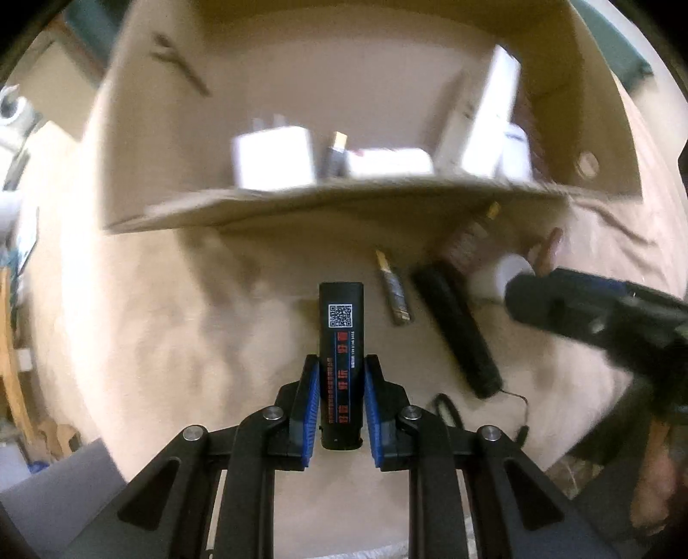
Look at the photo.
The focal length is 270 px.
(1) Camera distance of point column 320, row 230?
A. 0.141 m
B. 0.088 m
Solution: A
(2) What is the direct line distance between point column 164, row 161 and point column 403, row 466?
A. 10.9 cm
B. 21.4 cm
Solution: B
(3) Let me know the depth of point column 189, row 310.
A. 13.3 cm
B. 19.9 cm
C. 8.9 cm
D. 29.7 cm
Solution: A
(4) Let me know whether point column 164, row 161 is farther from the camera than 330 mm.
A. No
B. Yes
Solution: A
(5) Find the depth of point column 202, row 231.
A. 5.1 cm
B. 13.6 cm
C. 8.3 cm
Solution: B
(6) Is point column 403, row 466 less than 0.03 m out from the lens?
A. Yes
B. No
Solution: B
